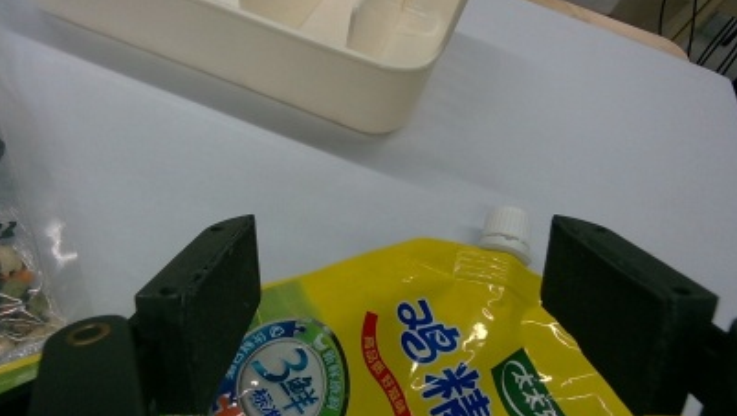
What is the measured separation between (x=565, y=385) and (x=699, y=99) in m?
0.257

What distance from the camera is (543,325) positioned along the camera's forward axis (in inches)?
6.07

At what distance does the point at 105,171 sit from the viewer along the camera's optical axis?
0.167 meters

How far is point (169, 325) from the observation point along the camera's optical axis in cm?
6.2

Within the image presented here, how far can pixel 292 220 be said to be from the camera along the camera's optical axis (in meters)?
0.170

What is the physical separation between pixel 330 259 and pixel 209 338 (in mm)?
94

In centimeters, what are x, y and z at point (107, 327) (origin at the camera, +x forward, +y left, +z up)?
(6.3, 4.2, -1.9)

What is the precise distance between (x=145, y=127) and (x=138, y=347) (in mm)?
150

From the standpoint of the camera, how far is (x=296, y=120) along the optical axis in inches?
7.94

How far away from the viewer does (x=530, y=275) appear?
6.33 inches

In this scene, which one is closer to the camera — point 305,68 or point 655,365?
point 655,365

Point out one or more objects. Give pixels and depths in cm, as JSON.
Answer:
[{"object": "yellow spout pouch", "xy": [420, 350], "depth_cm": 13.9}]

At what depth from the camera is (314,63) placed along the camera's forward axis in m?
0.167

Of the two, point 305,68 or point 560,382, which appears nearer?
point 560,382

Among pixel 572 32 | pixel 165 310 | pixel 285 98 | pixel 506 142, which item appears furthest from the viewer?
pixel 572 32

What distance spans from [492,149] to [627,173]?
0.083 m

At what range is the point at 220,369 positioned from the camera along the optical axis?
0.245 feet

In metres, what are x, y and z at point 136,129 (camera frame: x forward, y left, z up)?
(0.181, 0.106, 0.036)
